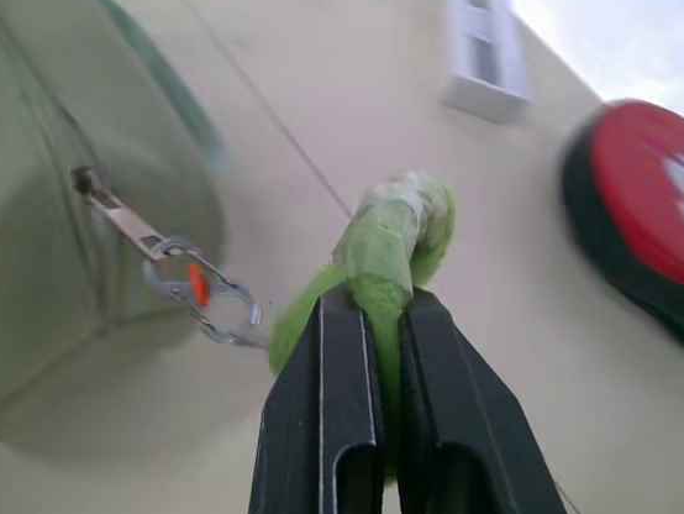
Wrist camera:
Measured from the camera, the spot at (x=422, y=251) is 4 inches away.
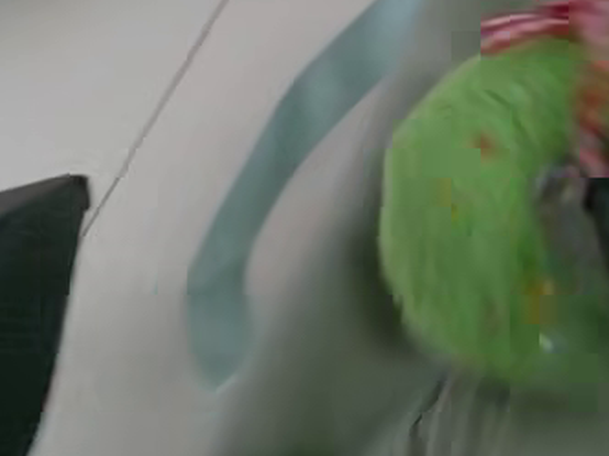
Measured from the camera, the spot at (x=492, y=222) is 5 inches away.
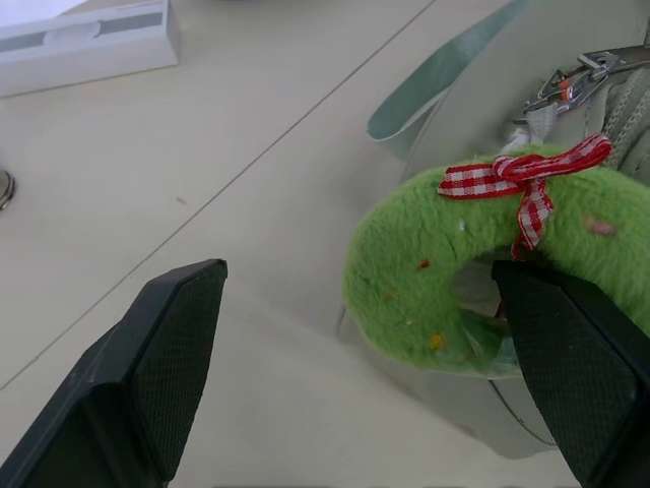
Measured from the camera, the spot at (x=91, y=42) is 16 inches away.
